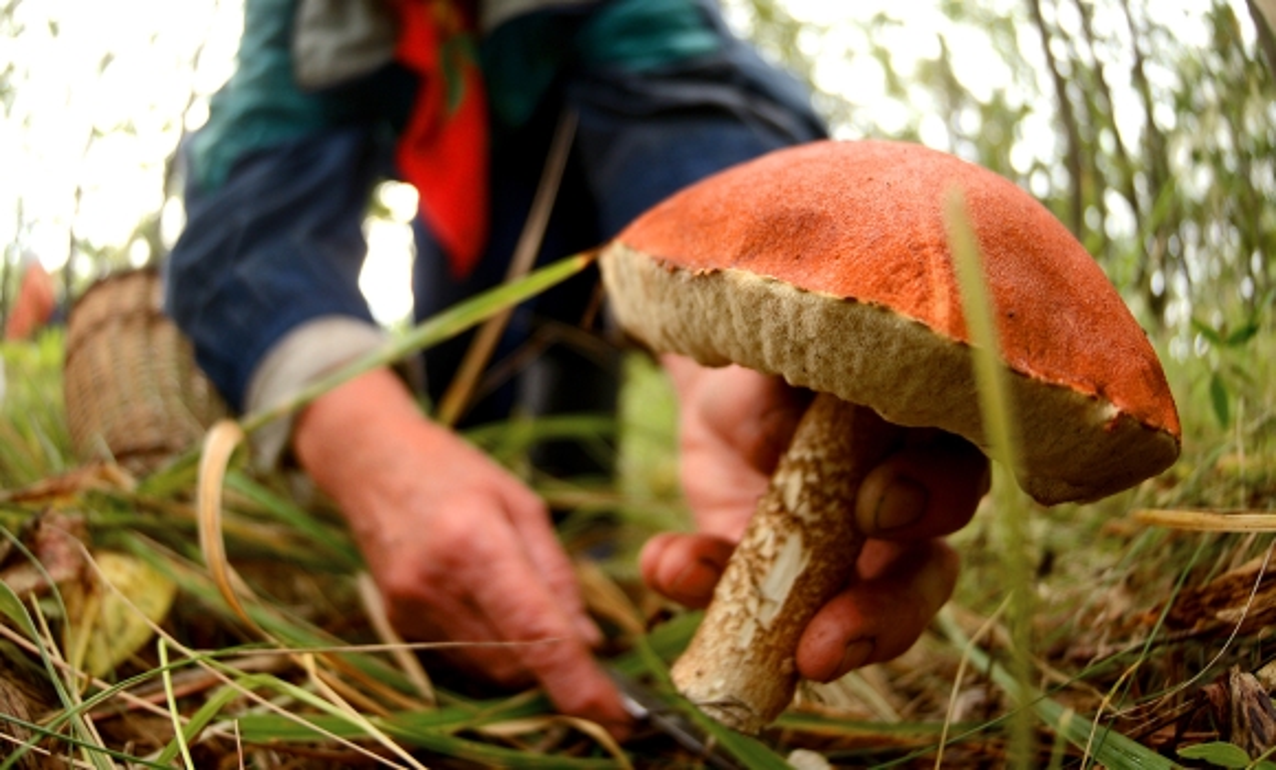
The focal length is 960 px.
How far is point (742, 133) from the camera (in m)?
0.44
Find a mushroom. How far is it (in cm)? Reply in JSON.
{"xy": [874, 361], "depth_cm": 19.1}
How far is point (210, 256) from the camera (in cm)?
46.5
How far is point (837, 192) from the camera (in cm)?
20.9
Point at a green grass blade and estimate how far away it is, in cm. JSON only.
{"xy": [432, 335], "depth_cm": 33.1}
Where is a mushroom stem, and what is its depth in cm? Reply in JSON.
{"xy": [784, 566], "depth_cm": 24.9}
